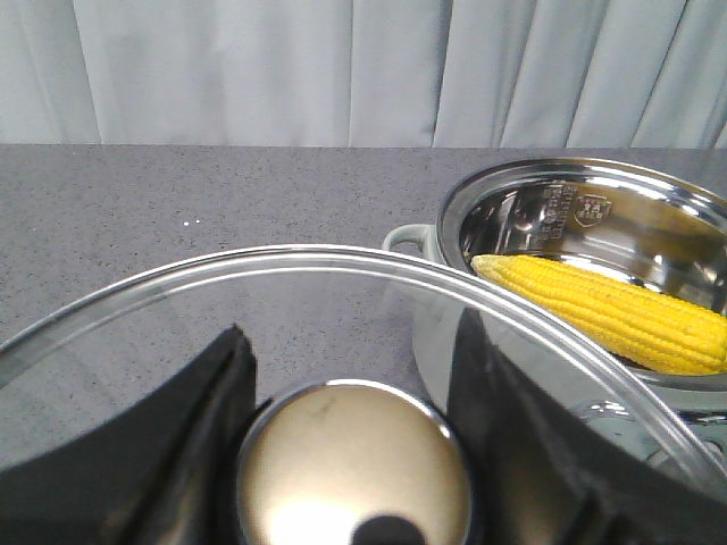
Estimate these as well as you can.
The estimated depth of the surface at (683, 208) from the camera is 42.6cm.
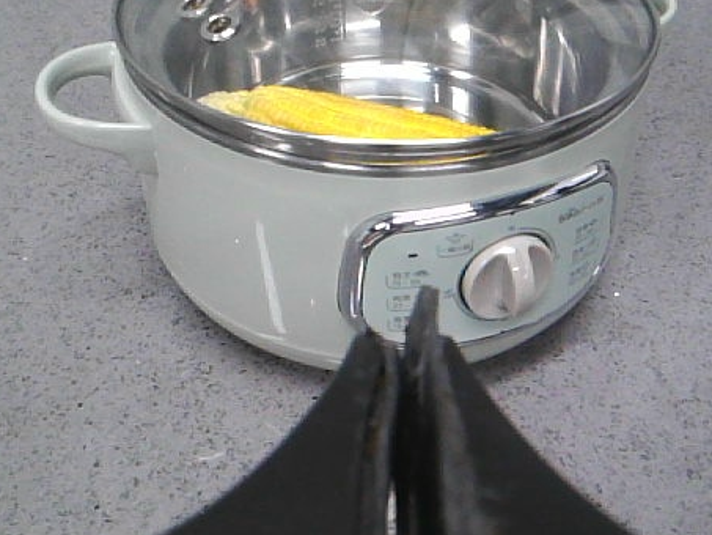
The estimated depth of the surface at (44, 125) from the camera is 51.5cm.
